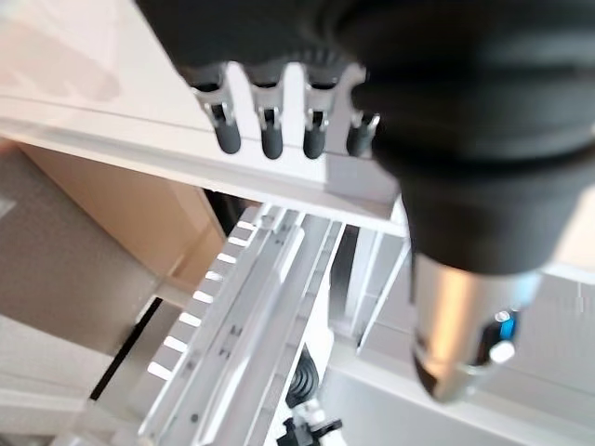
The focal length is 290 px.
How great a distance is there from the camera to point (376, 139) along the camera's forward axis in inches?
2.81

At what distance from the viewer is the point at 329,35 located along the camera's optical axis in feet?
0.20

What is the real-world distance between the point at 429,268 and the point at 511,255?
0.063 ft

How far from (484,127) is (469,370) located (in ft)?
0.27

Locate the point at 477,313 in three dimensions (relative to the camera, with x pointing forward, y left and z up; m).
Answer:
(0.079, -0.047, -0.020)

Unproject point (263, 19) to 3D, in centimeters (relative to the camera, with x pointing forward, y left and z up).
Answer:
(6.6, 0.9, 5.0)

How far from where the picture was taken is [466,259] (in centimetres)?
7.0

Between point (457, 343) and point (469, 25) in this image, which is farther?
point (457, 343)

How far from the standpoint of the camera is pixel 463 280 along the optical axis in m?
0.07

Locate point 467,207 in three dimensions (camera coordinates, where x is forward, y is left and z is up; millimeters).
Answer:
(61, -34, 6)

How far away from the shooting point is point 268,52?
0.07 m

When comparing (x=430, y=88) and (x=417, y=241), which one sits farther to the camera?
(x=417, y=241)

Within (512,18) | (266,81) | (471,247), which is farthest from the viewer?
(266,81)

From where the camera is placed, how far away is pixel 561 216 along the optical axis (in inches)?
2.36

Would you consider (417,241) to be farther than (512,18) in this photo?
Yes

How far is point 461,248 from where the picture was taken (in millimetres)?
68

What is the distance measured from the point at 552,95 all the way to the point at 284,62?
0.06 m

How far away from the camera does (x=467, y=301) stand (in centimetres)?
7.8

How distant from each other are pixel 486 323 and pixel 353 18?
81 mm

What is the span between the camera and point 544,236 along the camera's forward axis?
2.44 inches

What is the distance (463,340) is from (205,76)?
125 mm

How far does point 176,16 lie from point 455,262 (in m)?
0.09

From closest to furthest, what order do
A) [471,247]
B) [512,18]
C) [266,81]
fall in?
1. [512,18]
2. [471,247]
3. [266,81]
